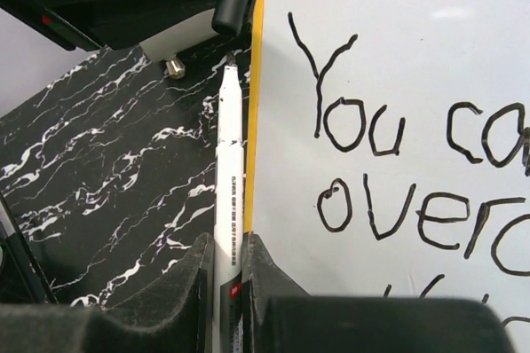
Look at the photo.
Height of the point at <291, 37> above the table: 19.2 cm
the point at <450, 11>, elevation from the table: 20.4 cm
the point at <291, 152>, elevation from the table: 13.7 cm
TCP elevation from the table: 20.4 cm
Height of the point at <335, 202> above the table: 11.4 cm
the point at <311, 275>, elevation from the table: 6.7 cm
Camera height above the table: 33.5 cm
